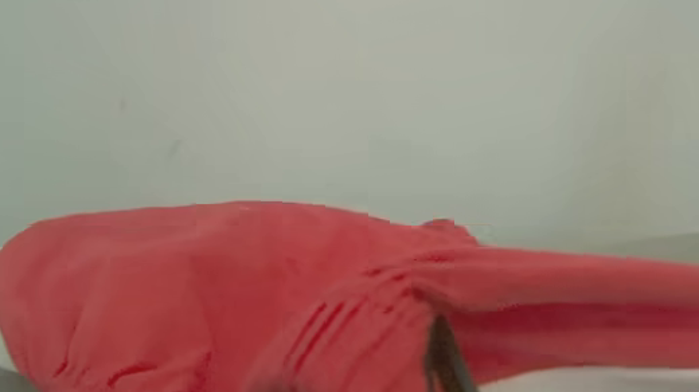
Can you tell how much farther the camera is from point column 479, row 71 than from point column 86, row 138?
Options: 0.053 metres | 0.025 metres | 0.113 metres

0.113 metres

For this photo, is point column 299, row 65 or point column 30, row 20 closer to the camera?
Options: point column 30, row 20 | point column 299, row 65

point column 30, row 20

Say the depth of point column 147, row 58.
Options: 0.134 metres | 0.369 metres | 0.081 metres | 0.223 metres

0.369 metres

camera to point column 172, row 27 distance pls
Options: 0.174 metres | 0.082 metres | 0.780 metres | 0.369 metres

0.369 metres

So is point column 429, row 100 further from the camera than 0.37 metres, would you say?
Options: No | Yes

Yes

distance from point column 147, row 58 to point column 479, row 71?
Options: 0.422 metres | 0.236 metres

0.236 metres

